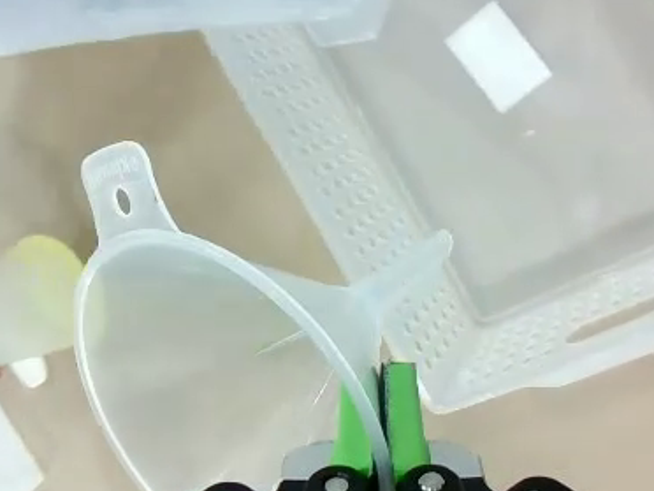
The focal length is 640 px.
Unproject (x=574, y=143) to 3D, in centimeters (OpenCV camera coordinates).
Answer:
(13.2, -5.5, 32.0)

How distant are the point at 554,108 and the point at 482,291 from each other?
4.64 inches

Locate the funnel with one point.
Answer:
(217,370)

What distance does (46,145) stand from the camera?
0.53 m

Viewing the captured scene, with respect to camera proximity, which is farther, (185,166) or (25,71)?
(25,71)

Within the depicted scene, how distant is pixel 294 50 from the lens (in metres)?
0.36

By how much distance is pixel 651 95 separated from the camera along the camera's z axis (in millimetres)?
292

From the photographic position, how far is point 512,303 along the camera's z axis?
1.204 feet

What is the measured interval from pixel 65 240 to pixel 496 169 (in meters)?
0.40

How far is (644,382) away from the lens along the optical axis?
1.115ft

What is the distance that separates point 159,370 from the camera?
0.18 metres

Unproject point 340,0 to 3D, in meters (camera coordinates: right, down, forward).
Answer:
(0.006, -0.135, 0.333)

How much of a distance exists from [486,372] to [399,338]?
49 mm

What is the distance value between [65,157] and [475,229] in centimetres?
35.5

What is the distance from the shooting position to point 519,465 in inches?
15.77

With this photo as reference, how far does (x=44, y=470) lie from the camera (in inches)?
29.21

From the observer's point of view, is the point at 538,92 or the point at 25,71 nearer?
the point at 538,92

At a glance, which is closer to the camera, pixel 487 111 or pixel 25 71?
pixel 487 111
